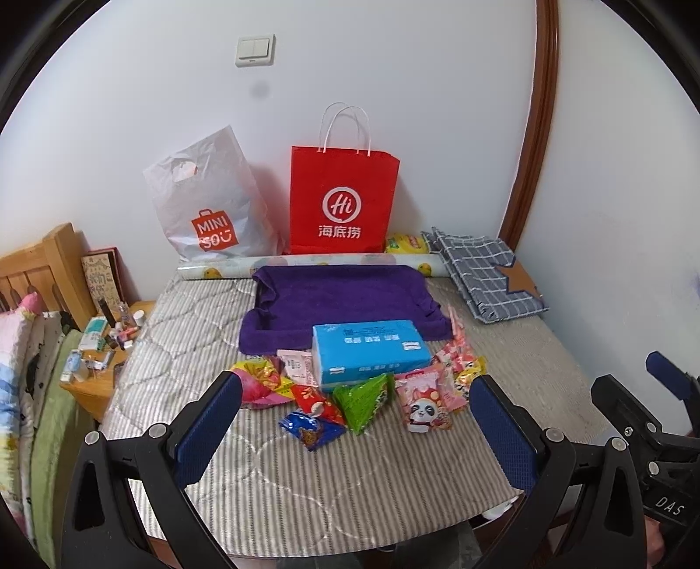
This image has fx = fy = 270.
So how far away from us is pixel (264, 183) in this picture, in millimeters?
595mm
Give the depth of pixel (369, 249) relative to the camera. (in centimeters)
64cm
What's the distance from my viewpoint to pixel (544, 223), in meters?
0.65m
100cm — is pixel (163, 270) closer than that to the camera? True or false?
true
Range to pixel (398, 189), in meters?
0.68m
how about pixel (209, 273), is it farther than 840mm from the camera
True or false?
false
